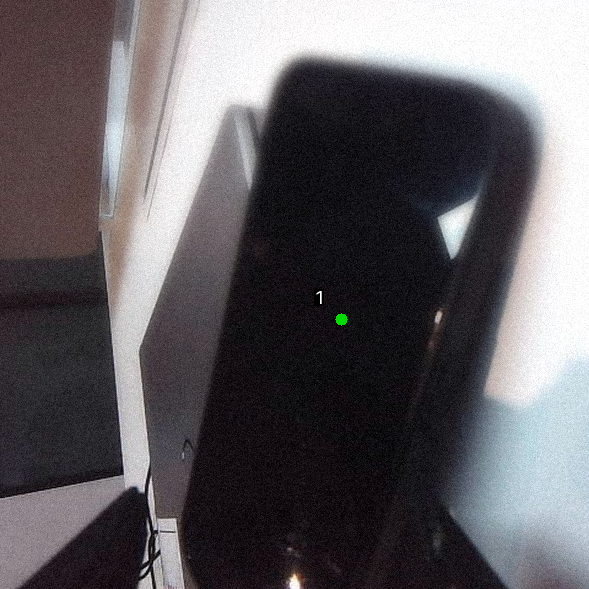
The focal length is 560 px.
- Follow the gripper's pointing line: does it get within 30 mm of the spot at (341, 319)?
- yes
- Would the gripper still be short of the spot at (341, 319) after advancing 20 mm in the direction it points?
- yes
